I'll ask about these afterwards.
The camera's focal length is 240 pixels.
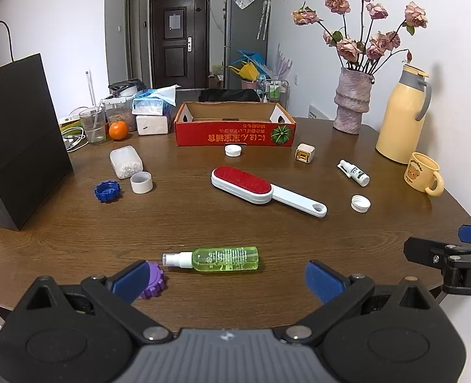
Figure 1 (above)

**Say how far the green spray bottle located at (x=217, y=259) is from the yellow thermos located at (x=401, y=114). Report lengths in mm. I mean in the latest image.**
686 millimetres

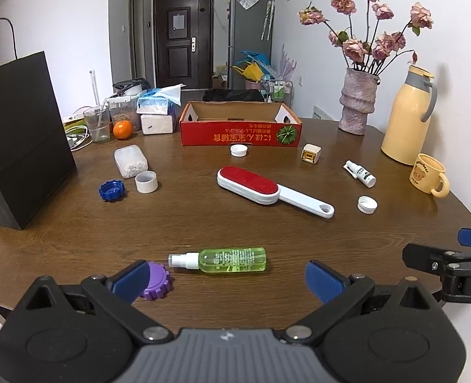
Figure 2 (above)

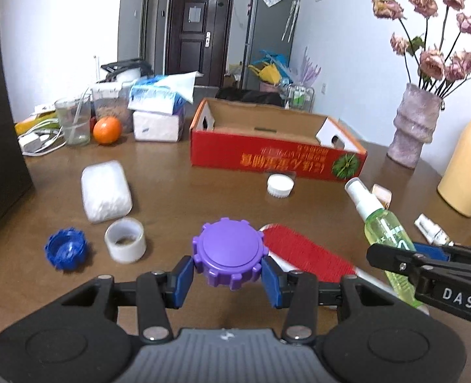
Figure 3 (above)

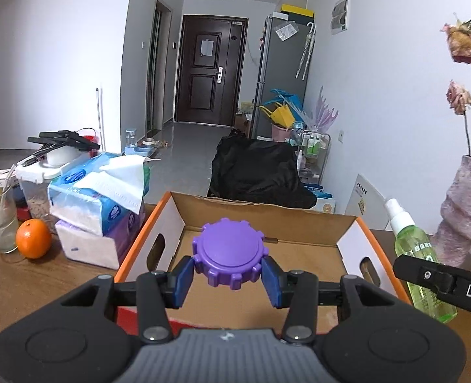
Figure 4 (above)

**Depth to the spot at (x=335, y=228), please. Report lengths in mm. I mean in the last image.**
399 millimetres

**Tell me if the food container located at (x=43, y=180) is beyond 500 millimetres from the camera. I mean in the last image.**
nope

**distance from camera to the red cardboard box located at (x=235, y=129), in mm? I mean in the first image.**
638 millimetres

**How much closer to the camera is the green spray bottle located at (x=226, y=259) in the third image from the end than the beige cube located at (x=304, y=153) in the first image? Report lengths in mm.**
289 millimetres

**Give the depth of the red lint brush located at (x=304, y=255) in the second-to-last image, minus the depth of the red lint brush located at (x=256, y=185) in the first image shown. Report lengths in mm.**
-209 millimetres

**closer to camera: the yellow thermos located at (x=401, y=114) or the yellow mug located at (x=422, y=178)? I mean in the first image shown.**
the yellow mug

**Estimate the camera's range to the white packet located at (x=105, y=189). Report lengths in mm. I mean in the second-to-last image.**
290 millimetres

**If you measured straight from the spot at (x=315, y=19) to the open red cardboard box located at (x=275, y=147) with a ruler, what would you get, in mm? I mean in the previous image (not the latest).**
2296 millimetres

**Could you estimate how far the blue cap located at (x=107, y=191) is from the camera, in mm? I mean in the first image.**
456 millimetres

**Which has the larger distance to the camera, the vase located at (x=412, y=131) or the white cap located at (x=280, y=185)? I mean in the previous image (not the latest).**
the vase

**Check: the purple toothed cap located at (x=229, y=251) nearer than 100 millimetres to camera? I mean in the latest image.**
nope

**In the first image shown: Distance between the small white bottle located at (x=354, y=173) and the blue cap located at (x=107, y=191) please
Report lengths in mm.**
557 millimetres

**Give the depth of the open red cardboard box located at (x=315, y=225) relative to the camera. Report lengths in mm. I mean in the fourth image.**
397 millimetres

